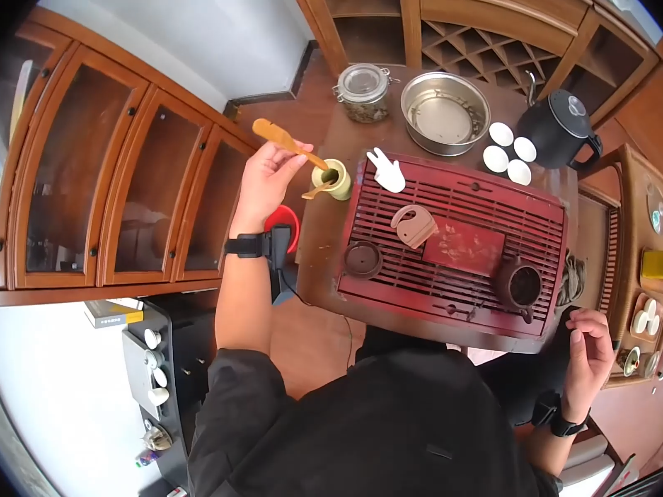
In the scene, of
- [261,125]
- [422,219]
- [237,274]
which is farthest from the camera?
[422,219]

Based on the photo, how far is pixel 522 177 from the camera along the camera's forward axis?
14.37 inches

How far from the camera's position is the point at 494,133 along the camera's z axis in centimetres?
38.6

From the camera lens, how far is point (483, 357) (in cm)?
92.3

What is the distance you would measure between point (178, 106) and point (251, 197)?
0.769 meters

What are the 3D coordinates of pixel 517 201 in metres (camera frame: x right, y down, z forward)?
(0.331, -0.086, 0.362)

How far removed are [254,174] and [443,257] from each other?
0.324 m

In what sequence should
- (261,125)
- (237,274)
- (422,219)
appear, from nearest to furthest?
(261,125) → (237,274) → (422,219)

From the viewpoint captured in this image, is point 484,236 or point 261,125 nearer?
point 261,125

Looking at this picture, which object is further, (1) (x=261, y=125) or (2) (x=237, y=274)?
(2) (x=237, y=274)

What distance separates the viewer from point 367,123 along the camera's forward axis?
0.506 meters

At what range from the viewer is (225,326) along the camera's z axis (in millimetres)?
352

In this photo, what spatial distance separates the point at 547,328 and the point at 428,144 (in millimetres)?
435

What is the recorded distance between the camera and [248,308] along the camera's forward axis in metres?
0.357

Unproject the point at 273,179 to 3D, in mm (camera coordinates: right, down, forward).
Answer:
(-82, -98, 347)

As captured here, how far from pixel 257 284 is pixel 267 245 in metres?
0.061

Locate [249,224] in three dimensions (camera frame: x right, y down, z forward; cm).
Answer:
(-11.7, -3.5, 35.2)

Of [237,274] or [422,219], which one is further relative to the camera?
[422,219]

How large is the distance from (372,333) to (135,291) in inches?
37.10

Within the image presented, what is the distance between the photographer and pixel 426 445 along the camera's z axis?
0.659 feet

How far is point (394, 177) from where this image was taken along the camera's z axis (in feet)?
1.345

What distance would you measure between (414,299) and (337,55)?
1110mm

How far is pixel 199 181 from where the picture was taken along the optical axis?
94.6 centimetres
